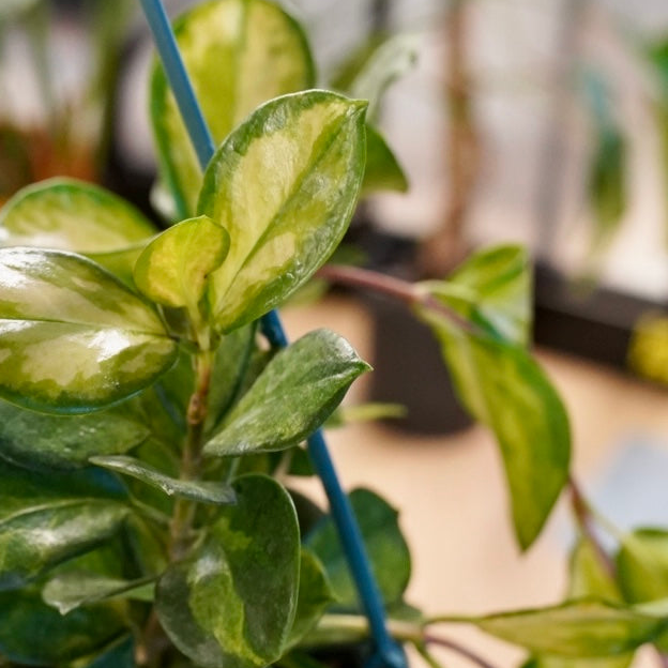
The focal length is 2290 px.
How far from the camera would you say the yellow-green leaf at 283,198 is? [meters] It's roughly 0.471 meters from the lens.
